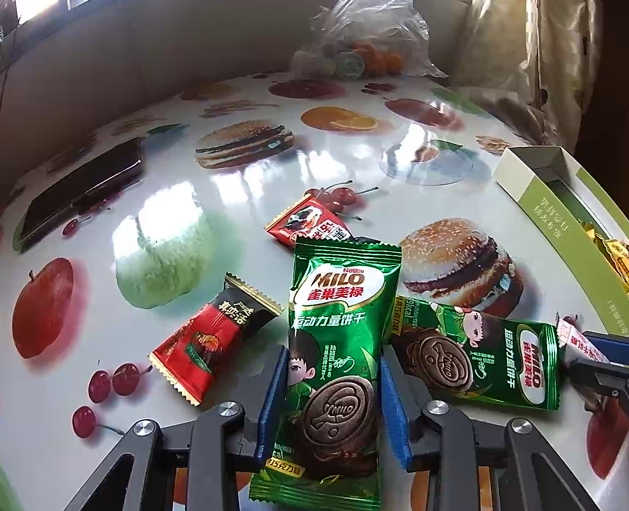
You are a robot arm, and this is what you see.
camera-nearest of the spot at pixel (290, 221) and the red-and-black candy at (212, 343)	red-and-black candy at (212, 343)
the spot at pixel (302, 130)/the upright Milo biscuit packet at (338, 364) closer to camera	upright Milo biscuit packet at (338, 364)
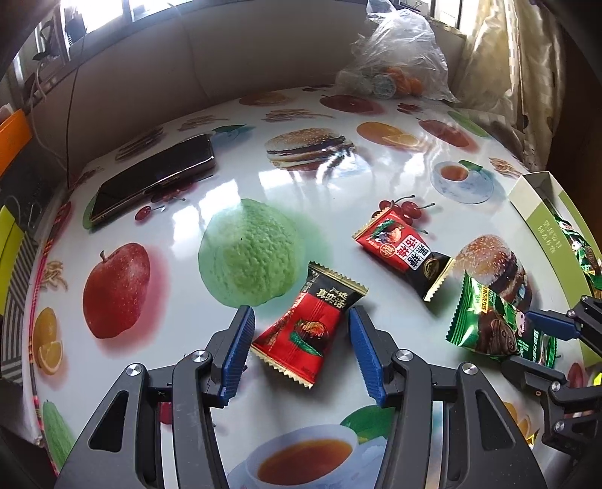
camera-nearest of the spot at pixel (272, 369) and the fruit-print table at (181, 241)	spot at pixel (272, 369)
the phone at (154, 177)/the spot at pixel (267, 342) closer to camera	spot at pixel (267, 342)
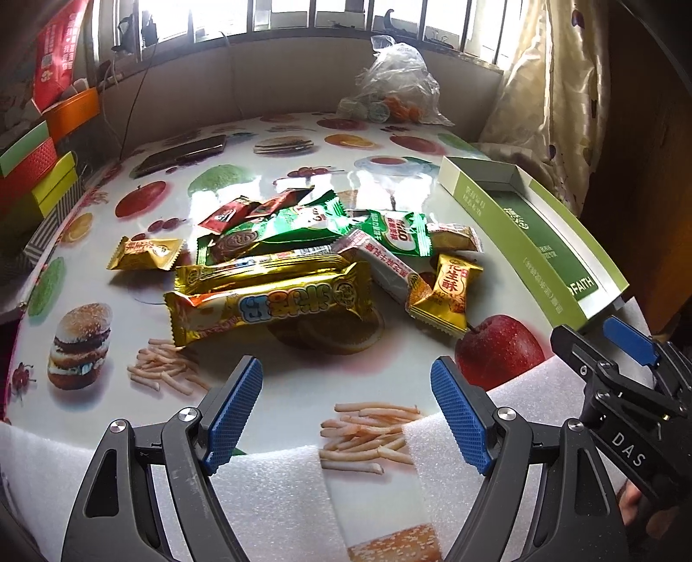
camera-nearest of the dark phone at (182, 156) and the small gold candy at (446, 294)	small gold candy
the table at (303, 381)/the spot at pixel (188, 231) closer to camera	table at (303, 381)
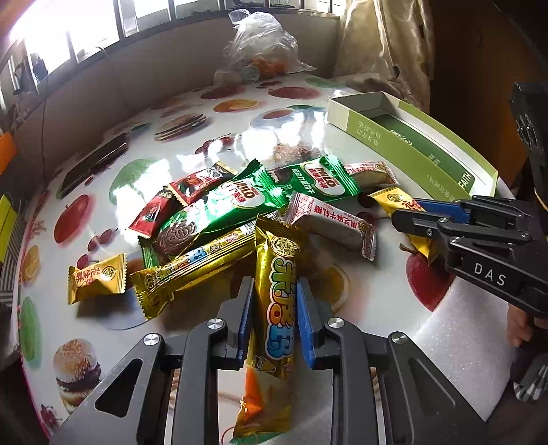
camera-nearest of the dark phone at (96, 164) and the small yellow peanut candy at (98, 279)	small yellow peanut candy
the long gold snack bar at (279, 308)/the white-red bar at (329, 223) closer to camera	long gold snack bar
